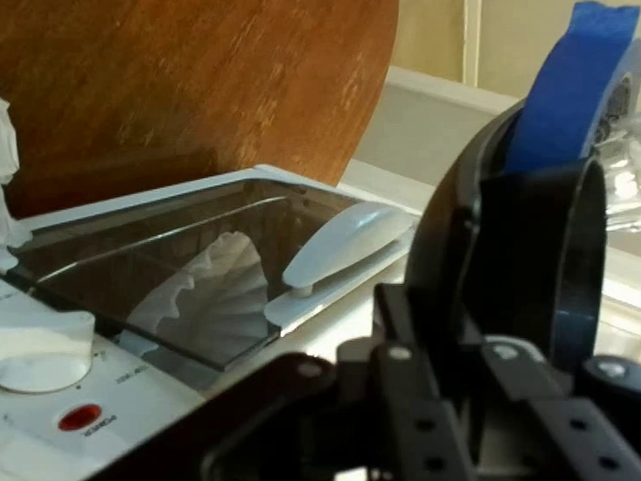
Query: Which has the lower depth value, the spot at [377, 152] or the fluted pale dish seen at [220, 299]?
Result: the fluted pale dish seen at [220, 299]
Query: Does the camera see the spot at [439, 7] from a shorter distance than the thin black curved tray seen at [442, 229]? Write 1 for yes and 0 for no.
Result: 0
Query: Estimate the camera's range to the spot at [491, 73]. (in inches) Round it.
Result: 119 inches
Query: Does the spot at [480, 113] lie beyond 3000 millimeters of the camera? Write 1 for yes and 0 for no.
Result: 0
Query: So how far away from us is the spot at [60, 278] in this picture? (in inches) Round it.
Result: 12 inches
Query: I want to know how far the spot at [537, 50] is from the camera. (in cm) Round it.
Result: 282 centimeters
